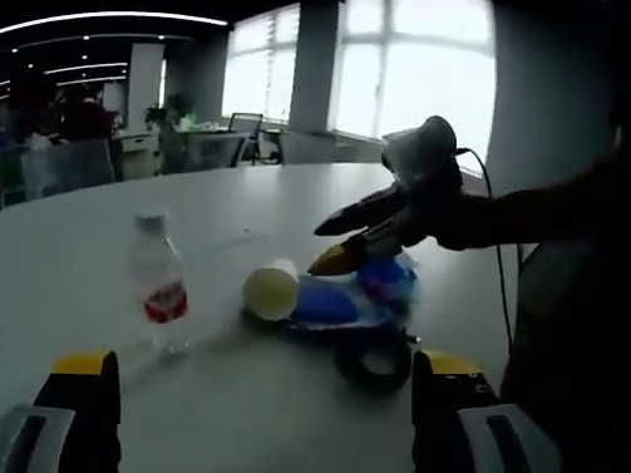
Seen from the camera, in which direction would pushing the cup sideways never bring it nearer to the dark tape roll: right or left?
left
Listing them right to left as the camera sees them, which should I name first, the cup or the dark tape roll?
the dark tape roll
